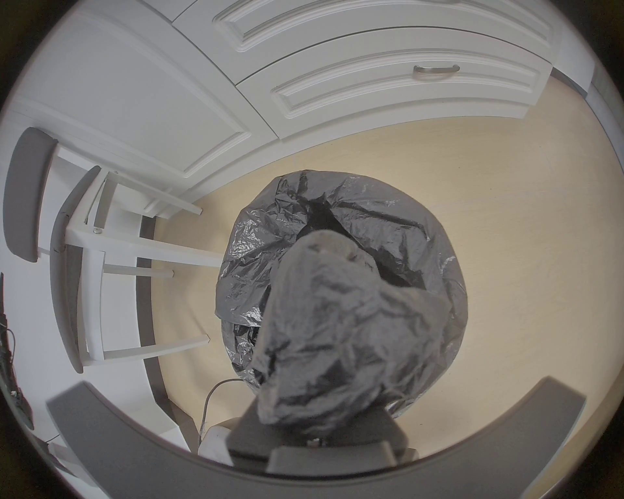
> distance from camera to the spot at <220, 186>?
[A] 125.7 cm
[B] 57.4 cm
[B]
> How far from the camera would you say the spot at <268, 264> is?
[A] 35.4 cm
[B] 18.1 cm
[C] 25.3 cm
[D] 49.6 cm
[B]
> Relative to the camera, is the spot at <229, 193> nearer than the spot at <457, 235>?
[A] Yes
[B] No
[B]
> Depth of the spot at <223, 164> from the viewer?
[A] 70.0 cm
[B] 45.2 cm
[B]
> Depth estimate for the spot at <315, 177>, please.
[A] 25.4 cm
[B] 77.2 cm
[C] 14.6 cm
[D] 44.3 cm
[C]
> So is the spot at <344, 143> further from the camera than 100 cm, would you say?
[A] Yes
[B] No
[B]
